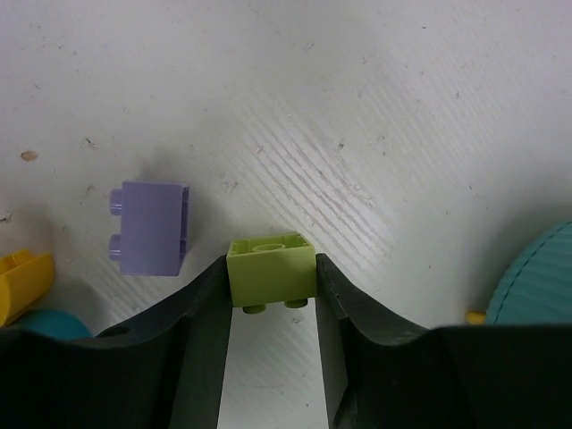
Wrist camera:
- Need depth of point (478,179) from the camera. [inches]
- approximately 6.9 inches
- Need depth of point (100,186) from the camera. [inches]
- approximately 5.6 inches
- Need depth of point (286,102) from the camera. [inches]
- approximately 6.0 inches
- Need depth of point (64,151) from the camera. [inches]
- approximately 5.4 inches
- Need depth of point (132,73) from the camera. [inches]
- approximately 5.5 inches
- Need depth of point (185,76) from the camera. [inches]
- approximately 5.6 inches
